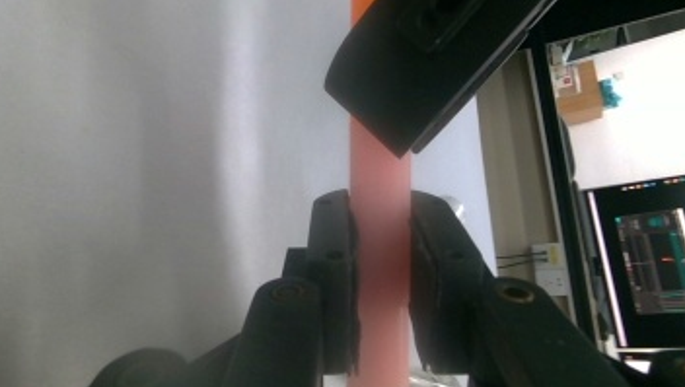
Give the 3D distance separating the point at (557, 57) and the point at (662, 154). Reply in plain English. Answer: That's roughly 237 cm.
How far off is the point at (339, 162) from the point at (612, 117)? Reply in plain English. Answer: Around 417 cm.
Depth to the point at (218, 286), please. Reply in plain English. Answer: About 12 cm.
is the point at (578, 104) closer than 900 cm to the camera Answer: yes
